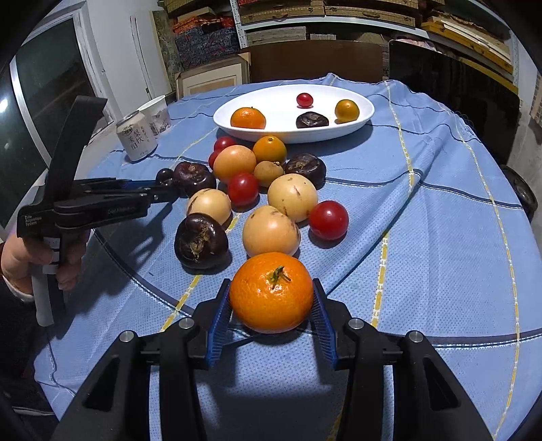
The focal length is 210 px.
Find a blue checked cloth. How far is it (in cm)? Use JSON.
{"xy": [439, 254], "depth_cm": 13.1}
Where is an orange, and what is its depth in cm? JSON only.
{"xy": [271, 287], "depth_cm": 9.9}
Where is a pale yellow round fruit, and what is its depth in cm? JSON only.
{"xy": [268, 231], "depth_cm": 13.2}
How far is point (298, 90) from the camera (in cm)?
35.9
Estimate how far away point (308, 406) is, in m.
0.089
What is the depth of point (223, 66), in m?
1.060
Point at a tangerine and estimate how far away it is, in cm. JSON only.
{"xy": [270, 149], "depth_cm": 20.1}
